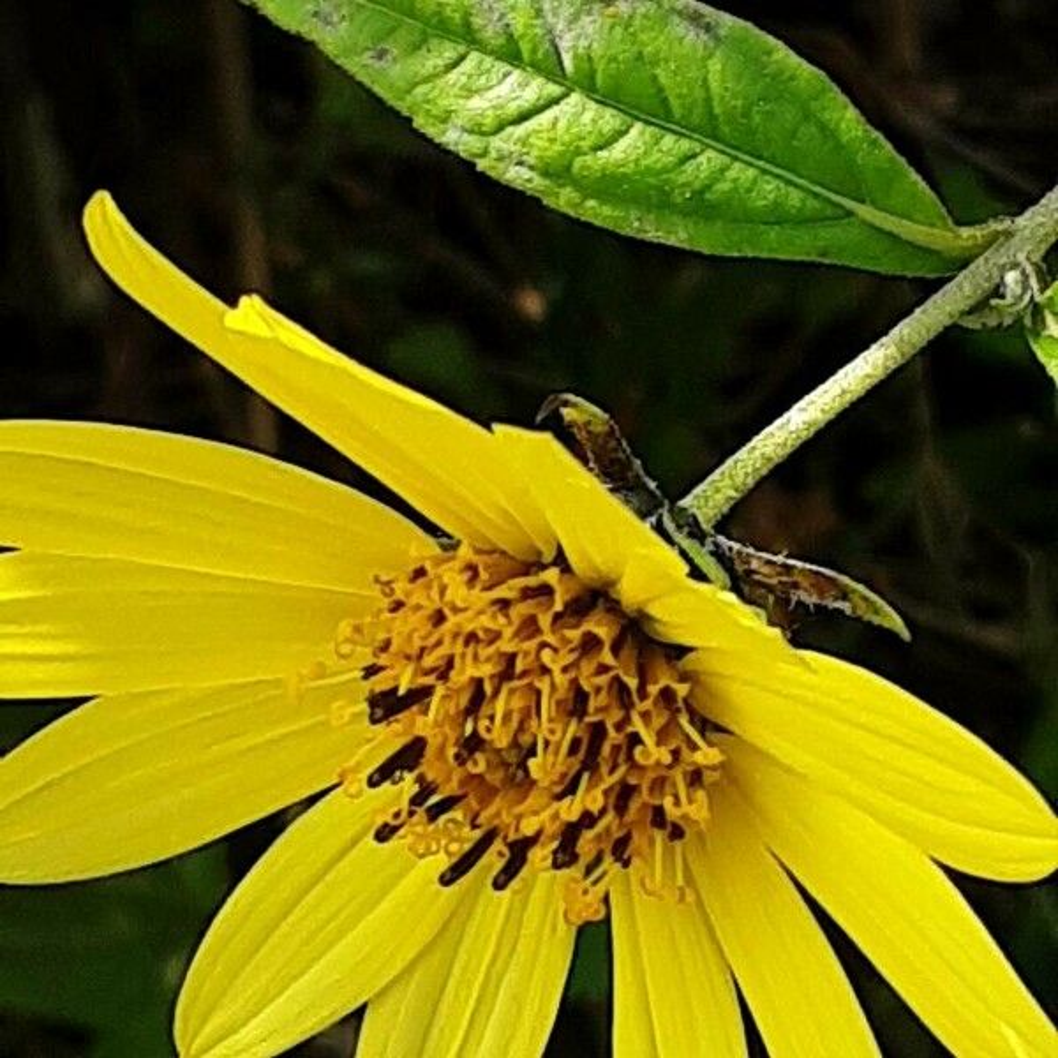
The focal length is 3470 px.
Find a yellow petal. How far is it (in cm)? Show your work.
Pixel: (332, 394)
Edge pixels: (85, 228), (547, 542)
Span in pixels = sqrt((547 - 85)**2 + (542 - 228)**2) = 559 px
Physical span ~ 2.1 cm
Depth = focal length * physical span / span in pixels = 3470 * 2.1 / 559 = 13.0 cm
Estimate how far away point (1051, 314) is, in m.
0.14
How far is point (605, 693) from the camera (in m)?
0.14
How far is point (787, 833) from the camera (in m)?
0.14
